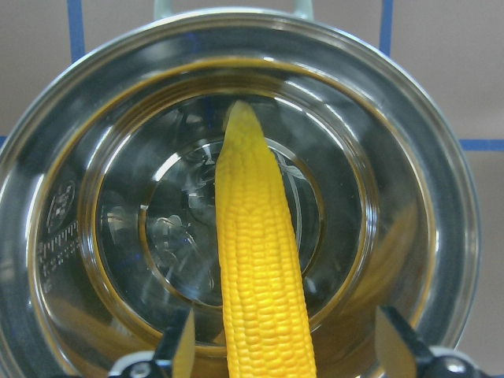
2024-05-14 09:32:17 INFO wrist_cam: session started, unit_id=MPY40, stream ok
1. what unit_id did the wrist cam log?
The logged unit_id is MPY40.
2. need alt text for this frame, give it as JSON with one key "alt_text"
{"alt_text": "A yellow ear of corn in a round, shiny metal pan, with dark gripper fingers at the bottom edge"}
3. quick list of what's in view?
ear of corn, round metal pan, gripper fingers, tiled surface with blue lines
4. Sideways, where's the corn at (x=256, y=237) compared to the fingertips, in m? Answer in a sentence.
I need to move sideways to line up with the corn at (x=256, y=237), and the move is 0.011 m left.
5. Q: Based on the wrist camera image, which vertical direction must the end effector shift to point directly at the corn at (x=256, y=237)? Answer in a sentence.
For pointing at the corn at (x=256, y=237), the required shift in the wrist image is up.
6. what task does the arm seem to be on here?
It seems to be picking up an ear of corn from a metal pan or placing it there.
